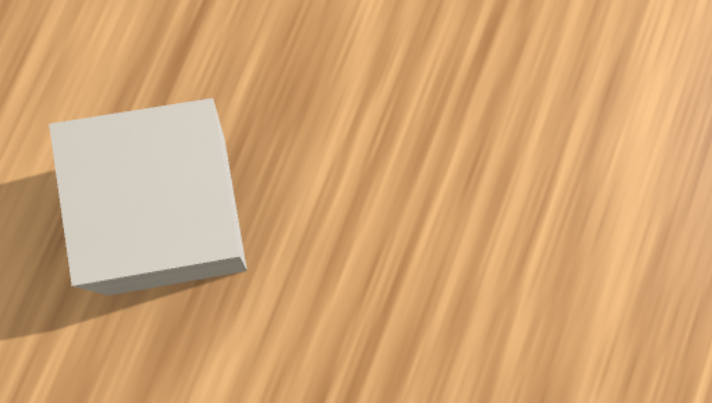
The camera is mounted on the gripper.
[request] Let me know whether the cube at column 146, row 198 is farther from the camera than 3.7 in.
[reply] yes
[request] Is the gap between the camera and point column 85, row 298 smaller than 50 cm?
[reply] yes
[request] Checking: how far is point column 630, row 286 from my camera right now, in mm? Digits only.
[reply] 280
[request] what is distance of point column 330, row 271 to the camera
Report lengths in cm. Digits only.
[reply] 27.1
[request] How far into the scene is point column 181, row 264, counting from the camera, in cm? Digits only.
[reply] 22.0
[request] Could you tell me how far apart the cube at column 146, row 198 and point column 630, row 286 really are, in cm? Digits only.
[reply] 17.1
